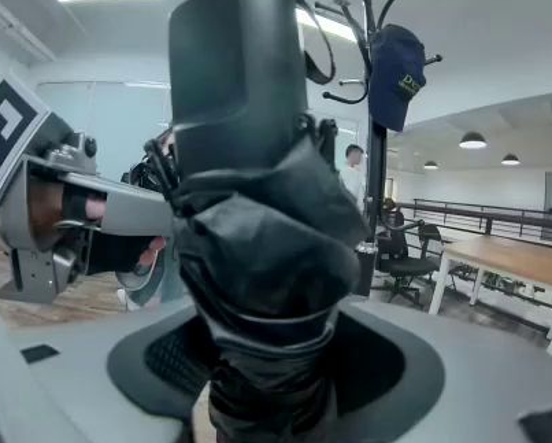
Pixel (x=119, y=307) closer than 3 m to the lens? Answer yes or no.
Yes
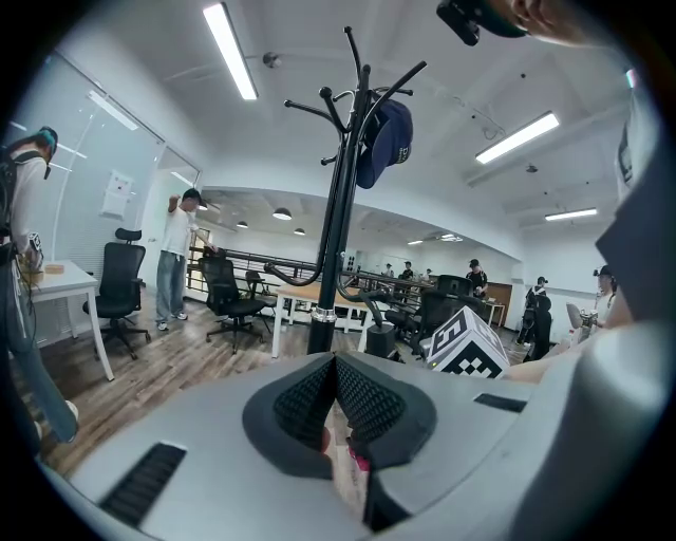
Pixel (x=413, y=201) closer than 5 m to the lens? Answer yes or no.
Yes
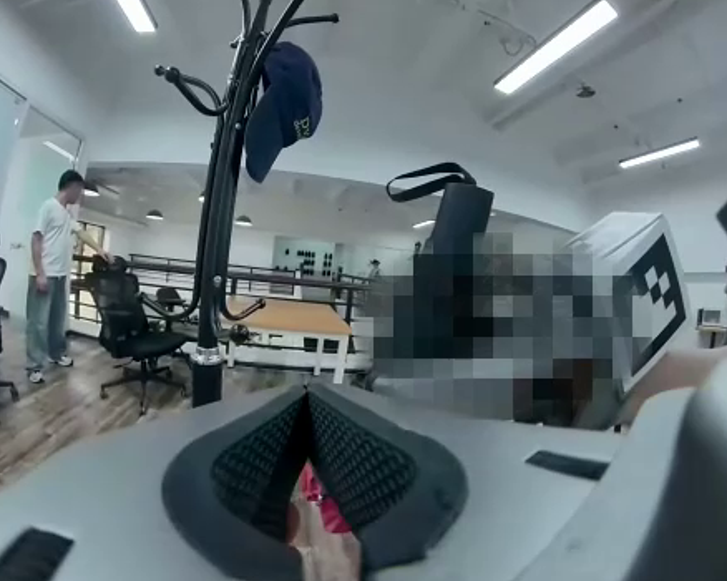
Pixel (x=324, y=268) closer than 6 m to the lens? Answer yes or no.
Yes
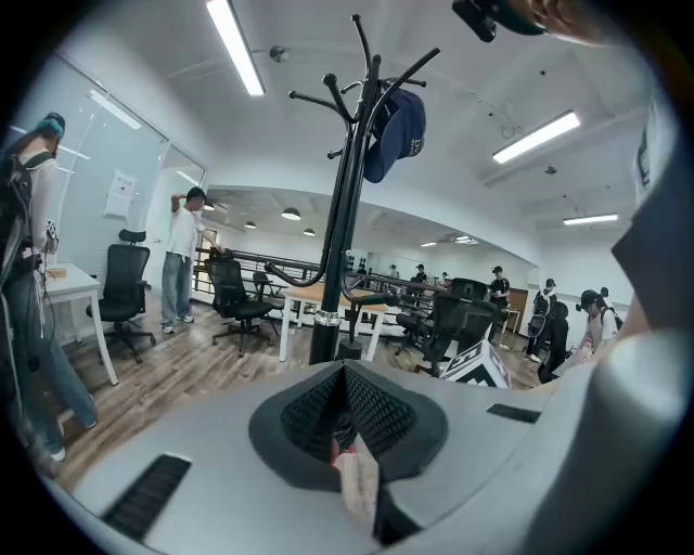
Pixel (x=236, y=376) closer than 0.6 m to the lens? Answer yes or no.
No
